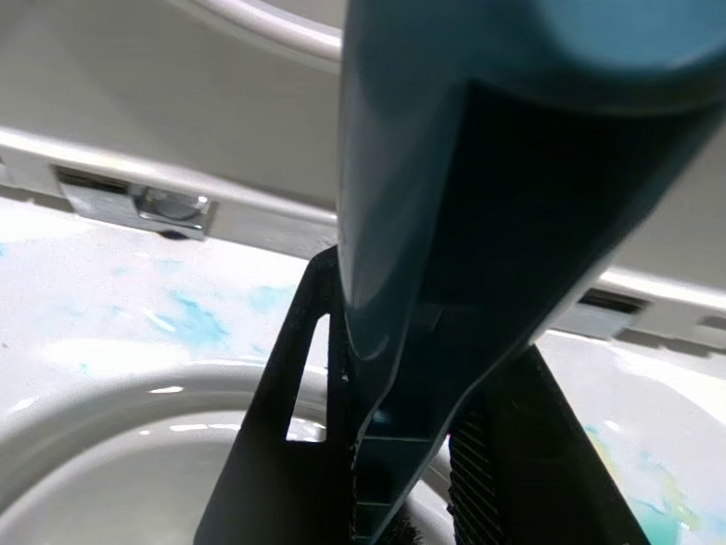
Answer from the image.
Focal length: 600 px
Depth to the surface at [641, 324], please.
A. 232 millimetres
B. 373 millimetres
A
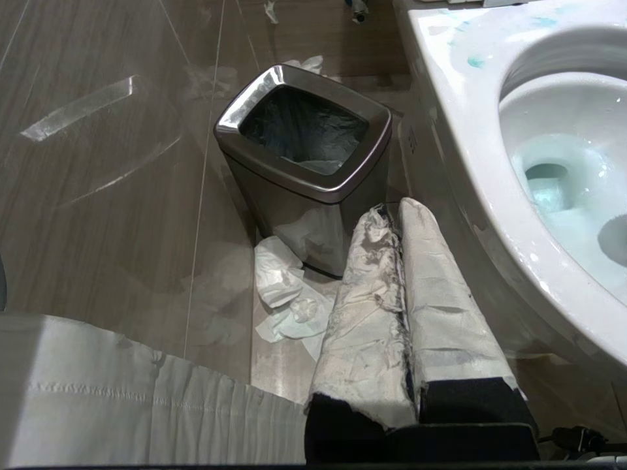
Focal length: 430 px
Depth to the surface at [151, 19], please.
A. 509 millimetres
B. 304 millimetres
A
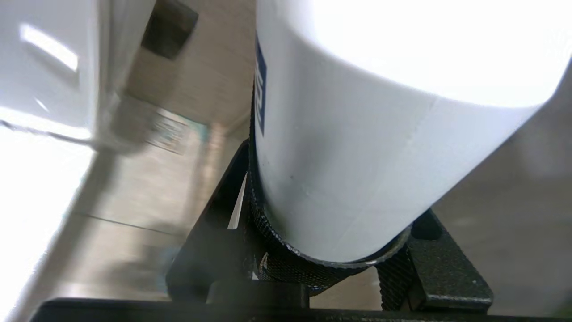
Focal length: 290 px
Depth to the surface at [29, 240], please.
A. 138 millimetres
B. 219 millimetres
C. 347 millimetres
C
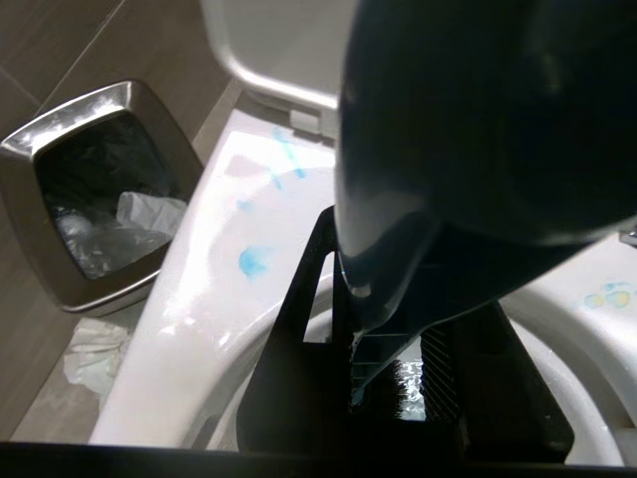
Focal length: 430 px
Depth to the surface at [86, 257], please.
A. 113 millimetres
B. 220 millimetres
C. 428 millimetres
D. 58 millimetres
C
